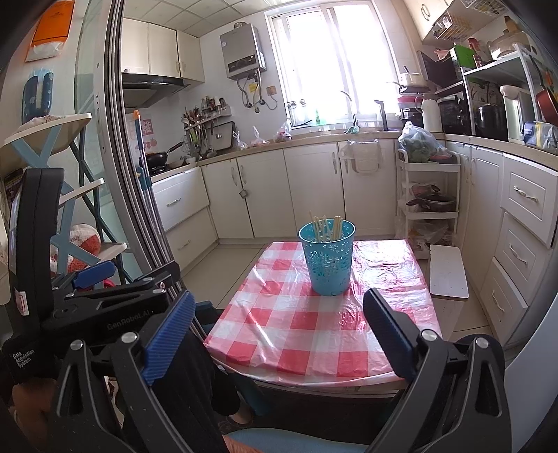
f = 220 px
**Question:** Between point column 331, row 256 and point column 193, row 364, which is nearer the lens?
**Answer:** Point column 193, row 364.

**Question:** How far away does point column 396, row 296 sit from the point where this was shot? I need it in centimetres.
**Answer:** 44.6 cm.

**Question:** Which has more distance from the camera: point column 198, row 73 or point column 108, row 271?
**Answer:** Point column 198, row 73.

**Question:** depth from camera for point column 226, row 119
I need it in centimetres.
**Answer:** 187.9 cm.

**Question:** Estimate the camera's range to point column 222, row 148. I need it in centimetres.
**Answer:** 189.0 cm.

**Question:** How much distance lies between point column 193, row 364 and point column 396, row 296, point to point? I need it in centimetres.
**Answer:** 46.0 cm.

